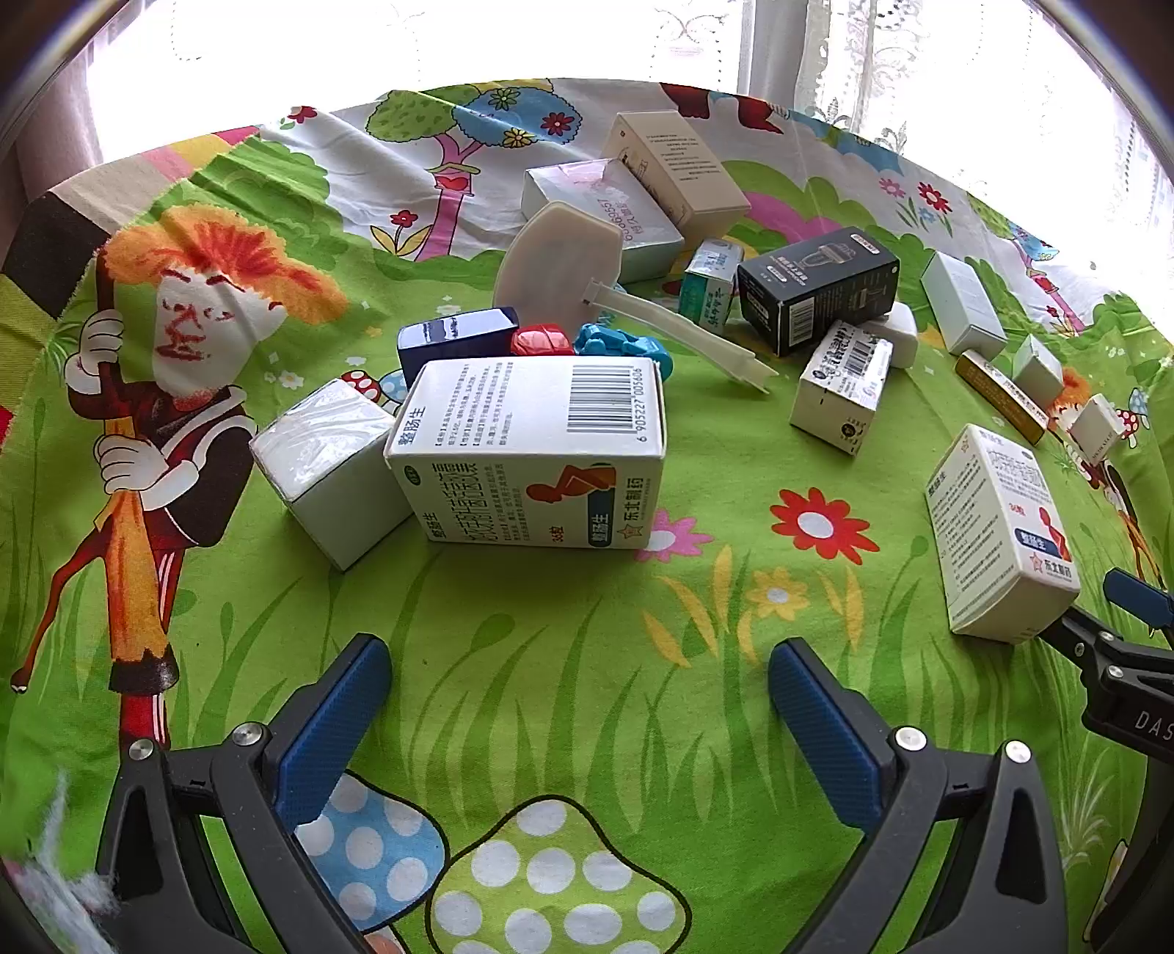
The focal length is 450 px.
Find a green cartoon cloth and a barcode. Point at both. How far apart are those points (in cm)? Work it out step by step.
Green cartoon cloth: pixel (577, 770), depth ≈ 9.4 cm
Barcode: pixel (601, 389), depth ≈ 11.3 cm
Gap in the image plane ≈ 9.2 cm
Depth gap = 11.3 - 9.4 = 1.9 cm
Distance = √(gap in the image plane² + depth gap²) = √(9.2² + 1.9²) = 9.4 cm
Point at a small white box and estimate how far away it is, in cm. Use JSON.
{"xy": [320, 455], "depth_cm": 11.1}
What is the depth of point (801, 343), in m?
0.198
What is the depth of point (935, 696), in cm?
9.9
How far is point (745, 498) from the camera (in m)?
0.146
